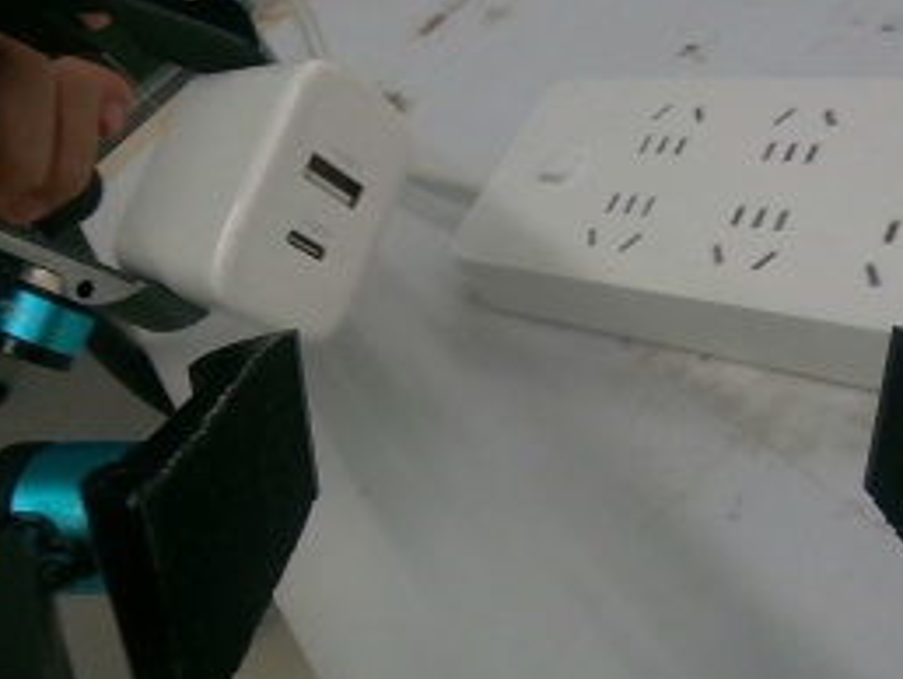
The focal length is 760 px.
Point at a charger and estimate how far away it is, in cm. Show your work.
Location: (264, 190)
Edges: (214, 307), (324, 64)
Apparent size = √((324 - 214)² + (307 - 64)²) = 267 px
Physical size ≈ 4.6 cm
Depth = focal length · physical size / apparent size = 760 · 4.6 / 267 = 13.1 cm
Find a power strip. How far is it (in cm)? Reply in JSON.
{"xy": [859, 215], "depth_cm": 20.1}
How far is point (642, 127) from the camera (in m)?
0.254
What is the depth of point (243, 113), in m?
0.137
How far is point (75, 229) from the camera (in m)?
0.258
